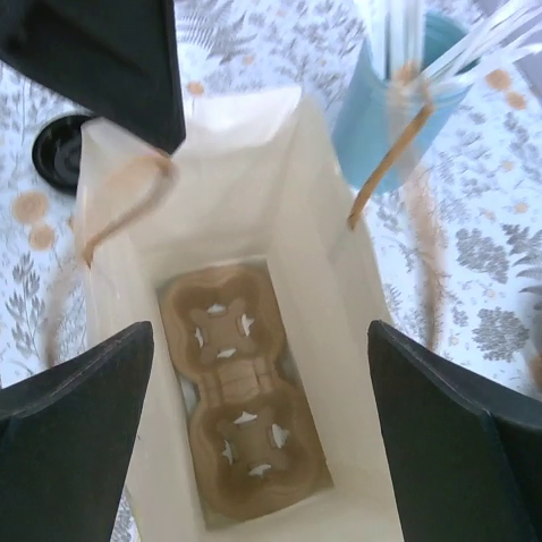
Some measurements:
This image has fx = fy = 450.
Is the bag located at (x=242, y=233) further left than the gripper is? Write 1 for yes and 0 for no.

1

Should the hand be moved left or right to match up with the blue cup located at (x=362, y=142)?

Right

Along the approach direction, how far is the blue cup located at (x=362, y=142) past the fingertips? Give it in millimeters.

About 311 mm

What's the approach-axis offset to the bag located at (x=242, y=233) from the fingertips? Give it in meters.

About 0.177 m

